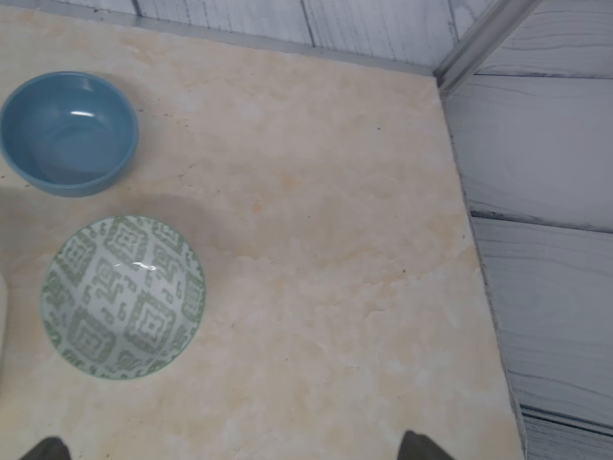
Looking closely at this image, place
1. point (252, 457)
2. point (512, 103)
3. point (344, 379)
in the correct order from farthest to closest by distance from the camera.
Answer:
point (512, 103) → point (344, 379) → point (252, 457)

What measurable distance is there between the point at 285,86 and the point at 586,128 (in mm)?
324

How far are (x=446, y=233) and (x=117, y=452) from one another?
0.399 m

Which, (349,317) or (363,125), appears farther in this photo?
(363,125)

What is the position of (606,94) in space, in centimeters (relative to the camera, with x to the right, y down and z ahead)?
(29.3, -12.7, 42.3)

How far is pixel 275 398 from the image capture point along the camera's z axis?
0.302m

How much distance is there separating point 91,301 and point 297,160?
25.5cm

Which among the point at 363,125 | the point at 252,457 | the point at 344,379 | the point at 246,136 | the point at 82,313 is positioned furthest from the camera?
the point at 363,125

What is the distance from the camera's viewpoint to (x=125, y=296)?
0.271m

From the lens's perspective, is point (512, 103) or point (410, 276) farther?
point (512, 103)

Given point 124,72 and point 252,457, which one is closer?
point 252,457

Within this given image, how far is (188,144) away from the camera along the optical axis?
0.353 m

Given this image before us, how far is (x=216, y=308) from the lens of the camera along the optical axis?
1.006 feet

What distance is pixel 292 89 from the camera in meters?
0.434

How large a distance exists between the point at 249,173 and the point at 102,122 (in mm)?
160

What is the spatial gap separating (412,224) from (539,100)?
208 millimetres

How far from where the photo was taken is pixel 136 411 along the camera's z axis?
0.831 feet

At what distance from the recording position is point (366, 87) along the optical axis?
0.485 meters

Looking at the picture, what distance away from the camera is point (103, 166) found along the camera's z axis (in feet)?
1.001

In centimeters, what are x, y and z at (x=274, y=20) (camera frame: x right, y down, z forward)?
(-4.7, -25.3, 45.2)

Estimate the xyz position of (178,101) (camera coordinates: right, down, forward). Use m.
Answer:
(-0.145, -0.135, 0.367)

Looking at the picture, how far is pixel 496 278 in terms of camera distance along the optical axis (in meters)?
0.505

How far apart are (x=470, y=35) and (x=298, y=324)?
0.437 m
